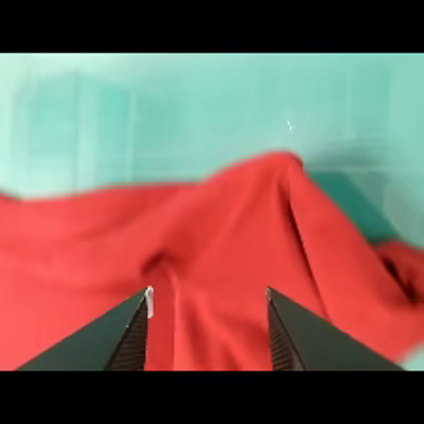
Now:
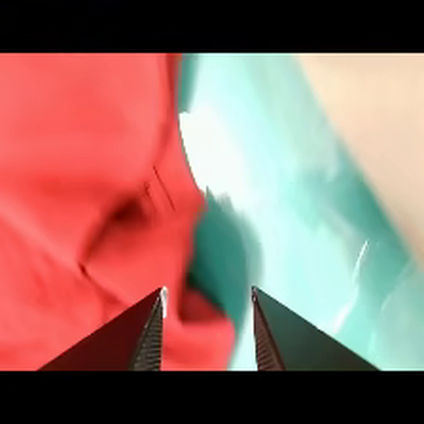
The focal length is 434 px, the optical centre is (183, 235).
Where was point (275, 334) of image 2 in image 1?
on the gripper
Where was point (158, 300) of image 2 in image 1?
on the gripper
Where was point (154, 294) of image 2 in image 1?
on the gripper
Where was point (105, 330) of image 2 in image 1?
on the gripper
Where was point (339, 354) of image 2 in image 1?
on the gripper
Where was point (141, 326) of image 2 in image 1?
on the gripper
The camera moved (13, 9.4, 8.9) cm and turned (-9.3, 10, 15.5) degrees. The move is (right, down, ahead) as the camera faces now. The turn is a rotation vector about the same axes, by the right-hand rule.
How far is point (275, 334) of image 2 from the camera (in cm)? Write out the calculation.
Match in image 1: it moves with the camera, so can't triangulate
Estimated depth: about 13.5 cm
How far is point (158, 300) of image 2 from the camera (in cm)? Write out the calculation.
Match in image 1: it moves with the camera, so can't triangulate
Estimated depth: about 15.5 cm
